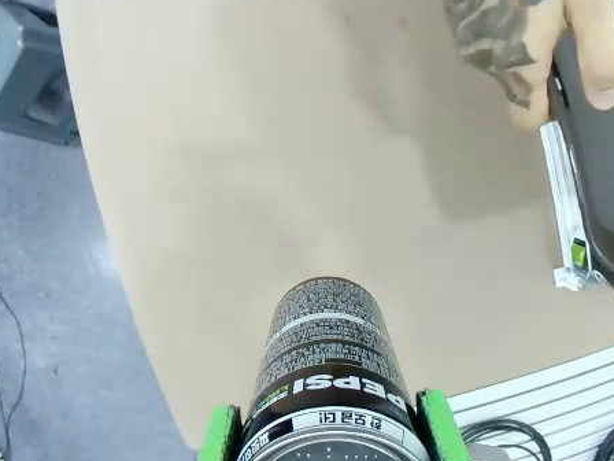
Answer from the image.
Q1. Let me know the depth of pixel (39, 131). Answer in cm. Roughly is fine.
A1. About 122 centimetres

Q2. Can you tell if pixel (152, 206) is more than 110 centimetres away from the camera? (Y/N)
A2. N

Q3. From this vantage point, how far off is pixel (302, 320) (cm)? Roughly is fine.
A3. About 19 centimetres

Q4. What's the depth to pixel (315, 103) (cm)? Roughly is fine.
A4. About 50 centimetres

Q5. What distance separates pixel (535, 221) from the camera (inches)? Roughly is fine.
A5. About 19 inches

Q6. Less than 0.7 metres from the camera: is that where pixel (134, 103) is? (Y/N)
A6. Y

